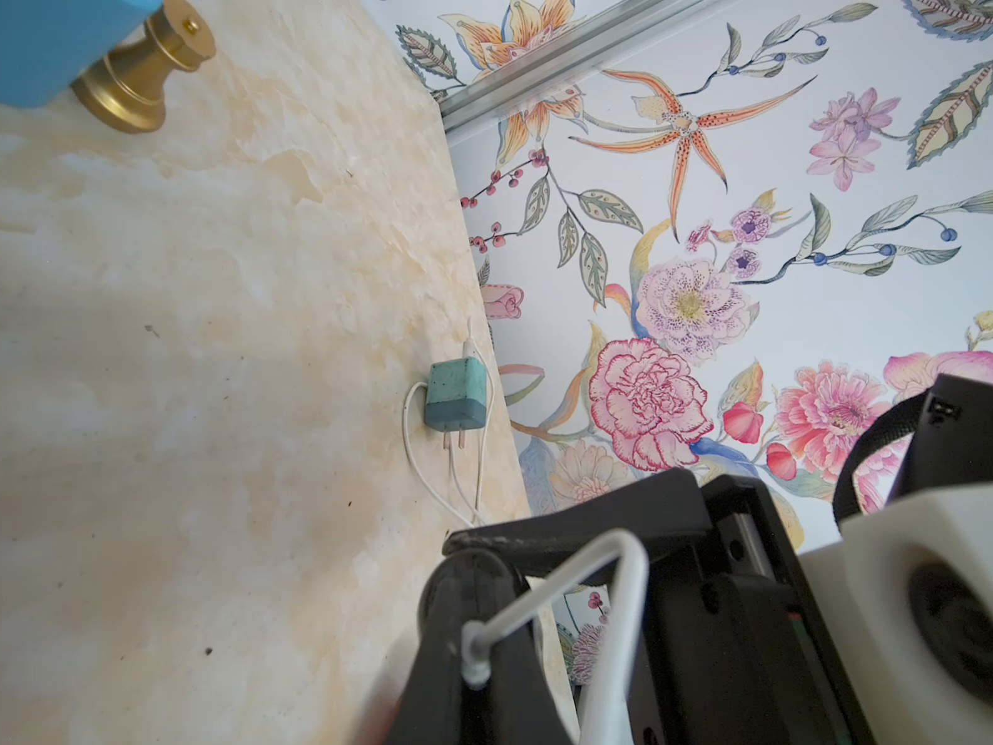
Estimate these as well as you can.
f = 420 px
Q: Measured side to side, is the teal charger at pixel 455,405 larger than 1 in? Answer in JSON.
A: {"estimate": true}
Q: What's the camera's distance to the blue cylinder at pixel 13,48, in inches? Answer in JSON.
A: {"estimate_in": 4.4}
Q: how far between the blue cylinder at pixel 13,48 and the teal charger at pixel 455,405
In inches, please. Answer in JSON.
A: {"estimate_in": 9.6}
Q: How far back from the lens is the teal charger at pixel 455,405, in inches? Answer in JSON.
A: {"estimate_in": 11.9}
